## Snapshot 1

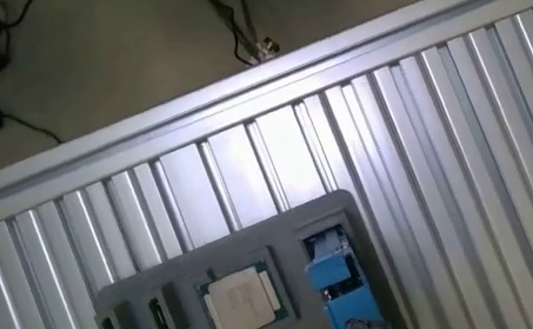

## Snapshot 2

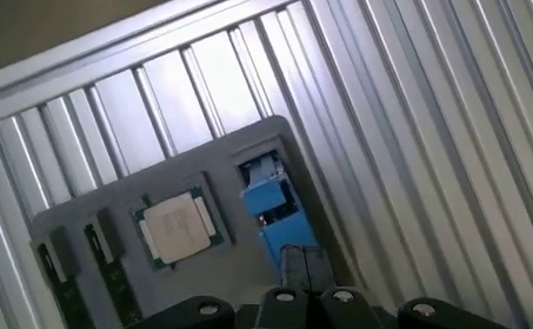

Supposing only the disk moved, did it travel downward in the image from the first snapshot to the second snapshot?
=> no
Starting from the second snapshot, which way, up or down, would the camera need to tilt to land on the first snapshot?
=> up
